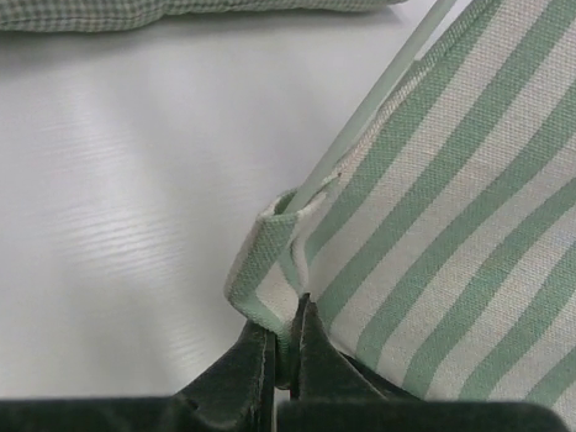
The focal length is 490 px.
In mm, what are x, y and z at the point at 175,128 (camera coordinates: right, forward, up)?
(-81, 360, 62)

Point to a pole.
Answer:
(387, 88)

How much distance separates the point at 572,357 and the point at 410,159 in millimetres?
120

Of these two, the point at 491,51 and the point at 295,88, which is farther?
the point at 295,88

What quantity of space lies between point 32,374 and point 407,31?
44.5 centimetres

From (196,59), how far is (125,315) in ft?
0.707

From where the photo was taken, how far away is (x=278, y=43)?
1.420 feet

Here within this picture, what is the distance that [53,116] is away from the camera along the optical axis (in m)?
0.338

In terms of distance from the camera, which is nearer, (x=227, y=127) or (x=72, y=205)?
(x=72, y=205)

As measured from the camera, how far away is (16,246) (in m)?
0.289

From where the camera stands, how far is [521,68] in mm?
159

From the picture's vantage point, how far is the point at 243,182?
0.353 metres

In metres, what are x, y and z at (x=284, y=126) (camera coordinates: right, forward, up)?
(-0.002, 0.389, 0.070)

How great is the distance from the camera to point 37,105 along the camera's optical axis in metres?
0.339

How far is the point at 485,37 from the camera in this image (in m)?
0.157

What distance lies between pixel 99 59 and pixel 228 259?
18.3cm

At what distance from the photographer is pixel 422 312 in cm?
18.6

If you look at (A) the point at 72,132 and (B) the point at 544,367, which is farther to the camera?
(A) the point at 72,132
